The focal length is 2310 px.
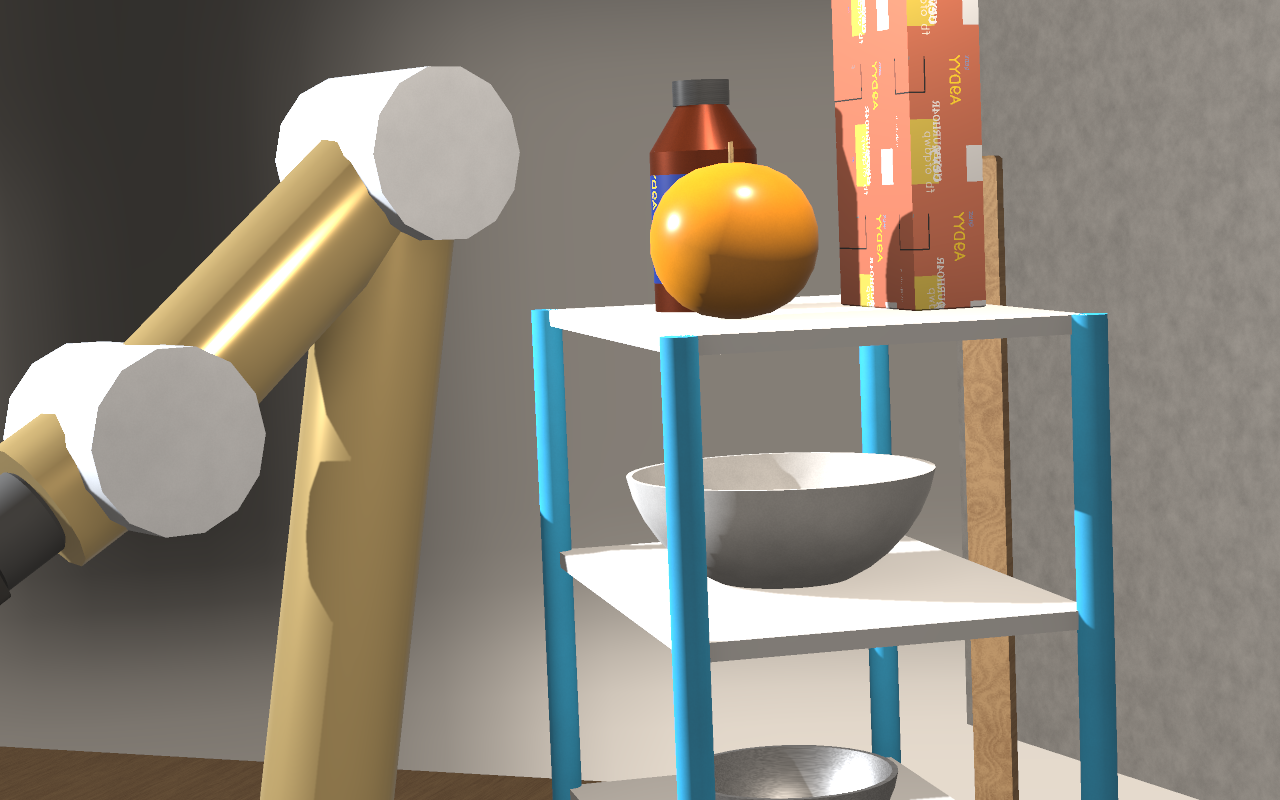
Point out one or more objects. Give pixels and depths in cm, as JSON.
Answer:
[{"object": "bowl", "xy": [795, 520], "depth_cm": 110.4}]

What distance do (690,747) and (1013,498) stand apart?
5333 mm

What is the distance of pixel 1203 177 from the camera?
5.464 meters

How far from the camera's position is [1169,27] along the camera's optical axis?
5532 millimetres

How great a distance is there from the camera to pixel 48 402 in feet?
4.326

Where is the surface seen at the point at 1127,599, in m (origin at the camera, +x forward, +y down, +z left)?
(5.841, 0.504, -1.232)

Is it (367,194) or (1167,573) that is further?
(1167,573)

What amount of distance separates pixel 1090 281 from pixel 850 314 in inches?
192.03

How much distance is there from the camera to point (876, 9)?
1.145 metres

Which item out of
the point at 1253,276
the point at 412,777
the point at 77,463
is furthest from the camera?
the point at 412,777

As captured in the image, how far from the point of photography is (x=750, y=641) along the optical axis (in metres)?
1.021

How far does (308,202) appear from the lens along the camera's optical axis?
1.395 metres

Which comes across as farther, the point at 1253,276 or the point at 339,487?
the point at 1253,276

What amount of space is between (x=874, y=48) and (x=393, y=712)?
21.45 inches

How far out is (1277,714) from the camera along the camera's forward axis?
17.629 feet

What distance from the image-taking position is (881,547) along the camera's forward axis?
114.0 cm

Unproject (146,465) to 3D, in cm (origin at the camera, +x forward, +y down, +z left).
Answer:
(128.9, 3.7, 27.5)

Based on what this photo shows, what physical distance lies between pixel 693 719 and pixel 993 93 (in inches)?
210.71
